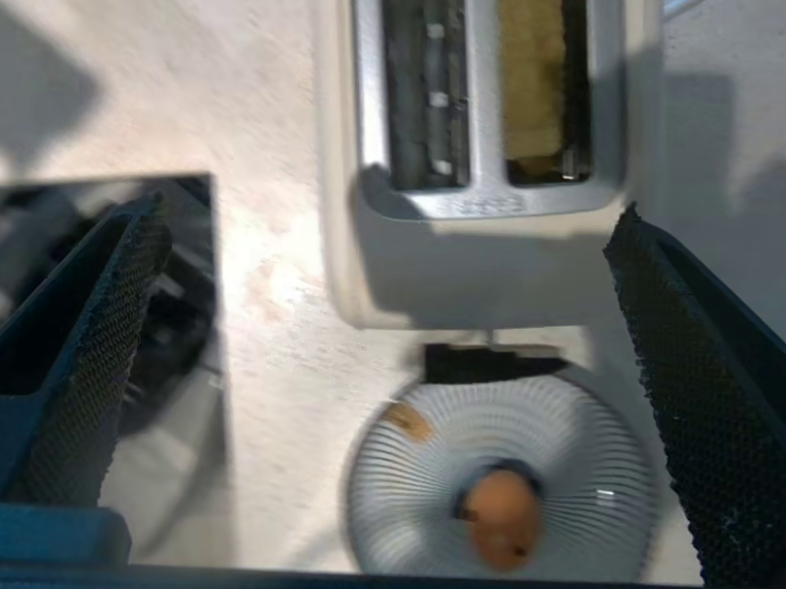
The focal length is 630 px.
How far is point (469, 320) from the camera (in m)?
0.232
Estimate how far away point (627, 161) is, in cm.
21.7
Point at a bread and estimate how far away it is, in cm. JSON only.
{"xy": [531, 50], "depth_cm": 22.4}
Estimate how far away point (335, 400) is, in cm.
40.8
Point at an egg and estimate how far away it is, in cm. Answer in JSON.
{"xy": [502, 512], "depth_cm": 36.6}
